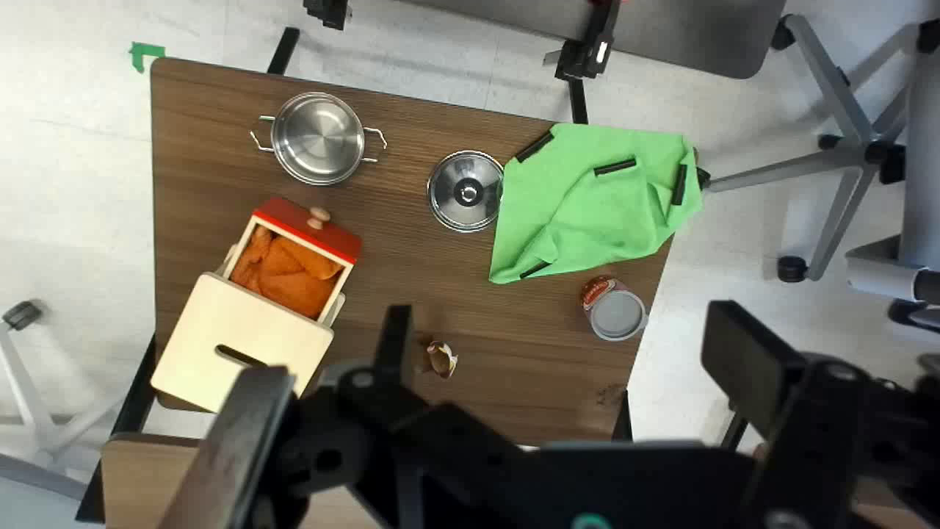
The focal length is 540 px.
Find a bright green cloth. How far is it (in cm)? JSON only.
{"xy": [582, 221], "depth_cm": 63.1}
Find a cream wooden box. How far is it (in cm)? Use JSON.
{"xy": [236, 331], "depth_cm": 57.6}
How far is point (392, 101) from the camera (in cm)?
60.6
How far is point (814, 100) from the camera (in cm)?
127.7
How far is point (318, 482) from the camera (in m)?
0.11
